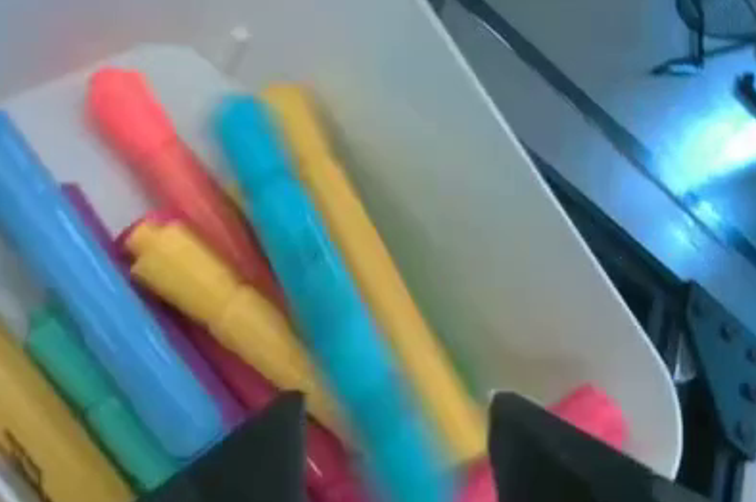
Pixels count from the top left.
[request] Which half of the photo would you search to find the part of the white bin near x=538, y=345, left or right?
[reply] right
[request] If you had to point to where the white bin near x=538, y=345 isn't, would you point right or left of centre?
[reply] left
